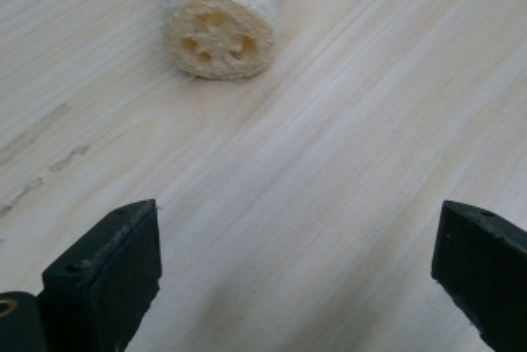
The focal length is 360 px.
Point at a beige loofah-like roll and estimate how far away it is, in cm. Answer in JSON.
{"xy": [219, 30], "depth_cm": 14.0}
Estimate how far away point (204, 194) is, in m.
0.145
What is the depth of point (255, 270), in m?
0.132
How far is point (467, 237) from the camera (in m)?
0.082
